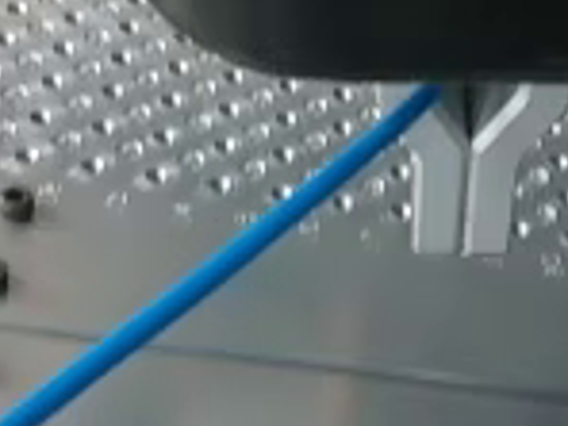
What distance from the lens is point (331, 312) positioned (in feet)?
1.116

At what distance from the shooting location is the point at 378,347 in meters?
0.333

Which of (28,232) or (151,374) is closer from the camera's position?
(151,374)

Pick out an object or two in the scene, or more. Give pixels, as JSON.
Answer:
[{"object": "blue cable", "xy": [128, 335]}]

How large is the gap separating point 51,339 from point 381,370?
0.294 feet

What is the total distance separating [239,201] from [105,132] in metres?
0.052

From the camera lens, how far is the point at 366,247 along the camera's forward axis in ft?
1.192

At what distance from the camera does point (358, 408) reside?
31.5 cm

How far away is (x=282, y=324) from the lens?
13.14 inches

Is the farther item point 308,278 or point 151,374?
point 308,278

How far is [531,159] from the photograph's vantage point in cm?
41.3

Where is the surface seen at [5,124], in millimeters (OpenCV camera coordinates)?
(-89, -28, 381)

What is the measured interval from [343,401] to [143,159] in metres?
0.110

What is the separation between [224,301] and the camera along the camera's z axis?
0.337 metres

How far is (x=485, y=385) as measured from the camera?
32.8cm

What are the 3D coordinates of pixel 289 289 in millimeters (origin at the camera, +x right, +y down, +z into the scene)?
(2, 23, 345)

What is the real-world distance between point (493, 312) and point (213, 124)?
116mm
